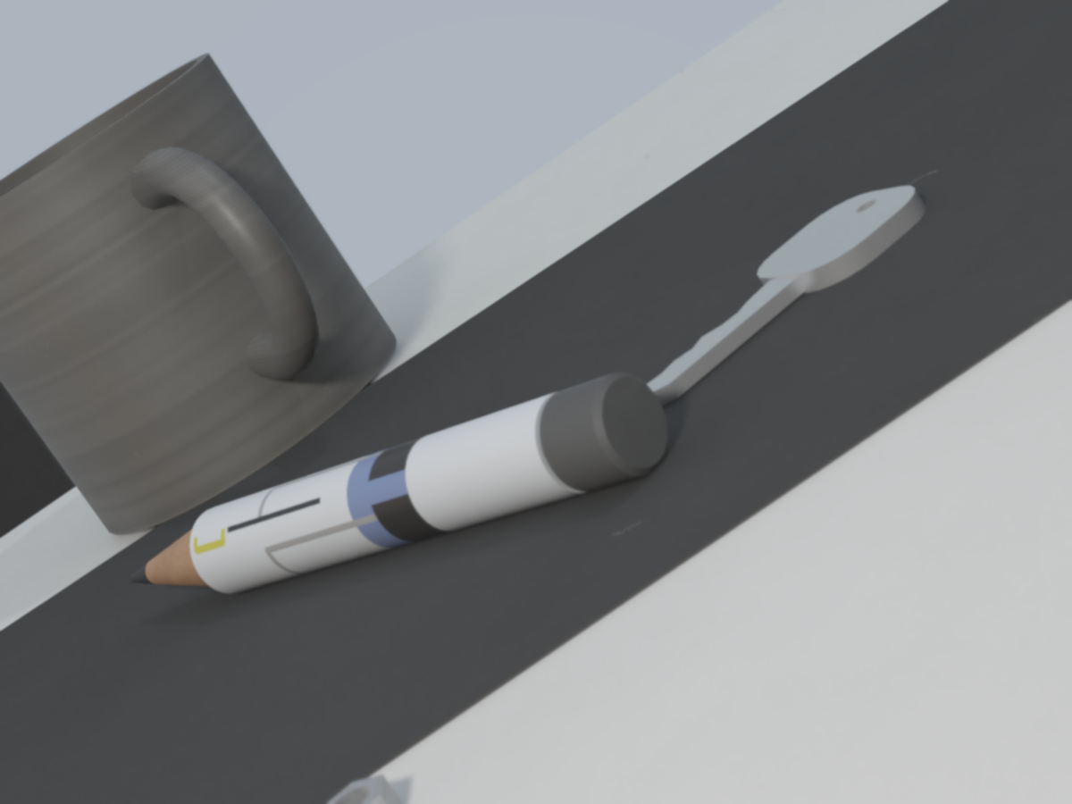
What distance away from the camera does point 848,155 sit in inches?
17.02

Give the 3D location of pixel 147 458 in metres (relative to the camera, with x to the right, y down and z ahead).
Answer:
(-0.084, 0.012, 0.483)

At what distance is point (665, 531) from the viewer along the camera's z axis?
1.012 ft

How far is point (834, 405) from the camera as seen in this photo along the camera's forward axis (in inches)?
12.38

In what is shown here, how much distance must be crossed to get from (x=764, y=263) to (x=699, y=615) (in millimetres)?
119

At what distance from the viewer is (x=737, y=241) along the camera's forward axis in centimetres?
42.3

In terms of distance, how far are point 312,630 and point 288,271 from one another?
10.7 centimetres

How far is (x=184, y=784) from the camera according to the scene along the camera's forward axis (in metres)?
0.329

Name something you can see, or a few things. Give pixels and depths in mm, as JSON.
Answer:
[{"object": "mug", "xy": [171, 305], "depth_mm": 473}, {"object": "marker", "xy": [424, 488], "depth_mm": 353}]

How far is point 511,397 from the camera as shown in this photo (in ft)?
1.368

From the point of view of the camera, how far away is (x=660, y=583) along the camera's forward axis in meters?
0.295

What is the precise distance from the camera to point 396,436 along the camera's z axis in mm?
440

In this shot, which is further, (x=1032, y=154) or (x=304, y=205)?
(x=304, y=205)

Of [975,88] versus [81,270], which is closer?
[975,88]

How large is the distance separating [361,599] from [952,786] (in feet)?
0.542

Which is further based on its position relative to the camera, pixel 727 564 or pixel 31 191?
pixel 31 191

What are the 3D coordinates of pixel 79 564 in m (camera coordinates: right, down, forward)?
(-0.104, 0.037, 0.505)

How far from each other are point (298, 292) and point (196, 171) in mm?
32
